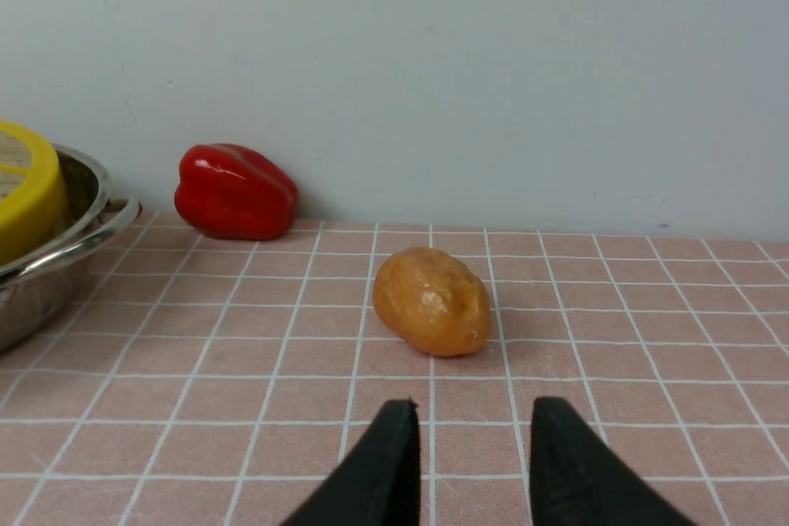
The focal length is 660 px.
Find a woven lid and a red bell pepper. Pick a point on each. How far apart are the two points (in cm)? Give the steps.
Woven lid: at (1, 152), depth ≈ 44.0 cm
Red bell pepper: at (234, 192), depth ≈ 52.7 cm
Difference in the image plane ≈ 12.7 cm
Depth difference = 52.7 − 44.0 = 8.7 cm
Total distance = √(difference in the image plane² + depth difference²) = √(12.7² + 8.7²) = 15.4 cm
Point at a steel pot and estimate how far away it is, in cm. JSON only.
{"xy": [27, 289], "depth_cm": 38.6}
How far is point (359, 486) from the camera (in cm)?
8.5
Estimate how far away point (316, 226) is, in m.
0.59
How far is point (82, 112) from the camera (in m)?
0.56
